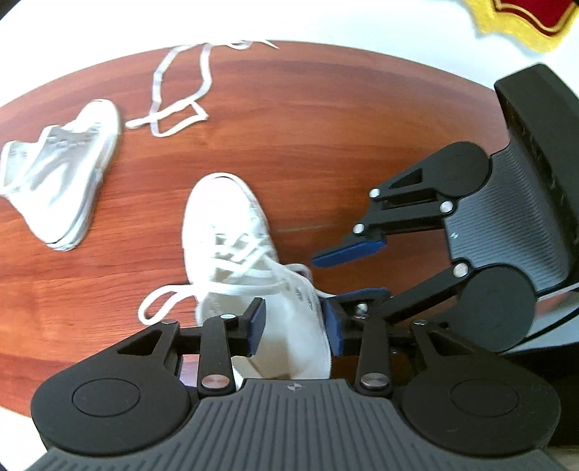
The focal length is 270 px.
depth of the spot at pixel column 165, row 108
Use a full sentence.
Answer:
The spot at pixel column 165, row 108 sits 0.367 m from the camera.
Find the depth of the spot at pixel column 301, row 94. Use a full sentence.
Answer:
The camera is separated from the spot at pixel column 301, row 94 by 0.428 m.
Say the depth of the spot at pixel column 383, row 433. Use a full sentence.
Answer:
Relative to the camera, the spot at pixel column 383, row 433 sits at a depth of 0.040 m.
distance from camera to the spot at pixel column 201, row 241? Use a full sentence.
Answer:
In camera coordinates, the spot at pixel column 201, row 241 has a depth of 0.244 m.
What is the Euclidean distance between the spot at pixel column 165, row 108 and the spot at pixel column 201, row 241? Use a full sentence.
Answer:
The distance of the spot at pixel column 165, row 108 from the spot at pixel column 201, row 241 is about 0.273 m.
camera to the spot at pixel column 352, row 219 distance pls
Use a full sentence.
Answer:
The spot at pixel column 352, row 219 sits 0.343 m from the camera.
